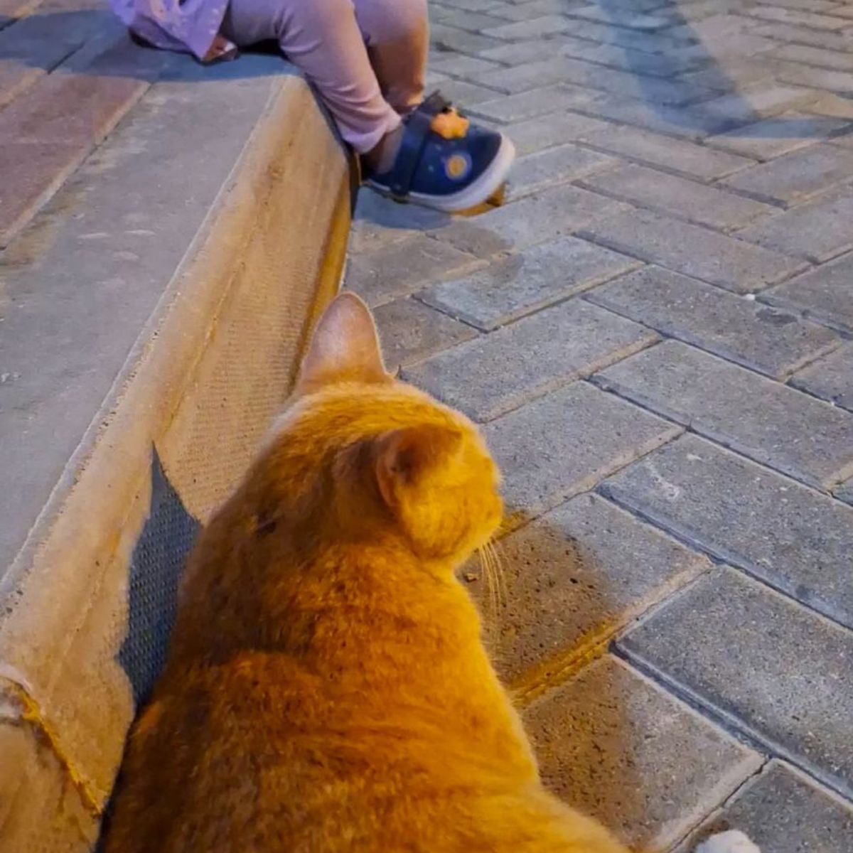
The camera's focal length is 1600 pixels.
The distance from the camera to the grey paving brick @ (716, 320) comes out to 113cm.
